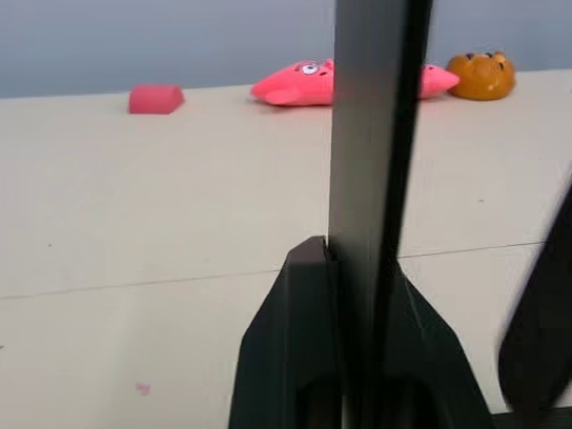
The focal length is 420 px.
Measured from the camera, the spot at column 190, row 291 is 21.7 cm away.
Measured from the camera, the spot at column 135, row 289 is 21.9 cm away.
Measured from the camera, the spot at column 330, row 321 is 6.7 cm away.
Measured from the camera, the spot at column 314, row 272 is 7.6 cm away.
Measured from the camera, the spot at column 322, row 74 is 45.8 cm away.
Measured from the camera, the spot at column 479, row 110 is 45.4 cm away.
